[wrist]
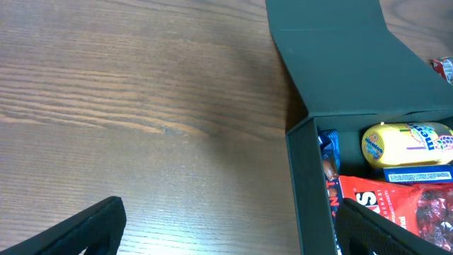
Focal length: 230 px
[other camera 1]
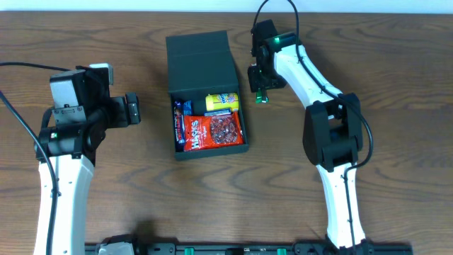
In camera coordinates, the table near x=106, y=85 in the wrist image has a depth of thirty-one centimetres.
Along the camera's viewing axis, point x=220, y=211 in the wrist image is twenty-nine centimetres out.
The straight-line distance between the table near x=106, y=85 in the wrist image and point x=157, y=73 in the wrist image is seven centimetres.
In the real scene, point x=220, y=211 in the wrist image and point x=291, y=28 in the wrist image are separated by twenty-nine centimetres, point to point.
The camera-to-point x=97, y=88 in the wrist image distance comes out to thirty-one centimetres.
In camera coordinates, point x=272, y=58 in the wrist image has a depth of thirty-five centimetres.
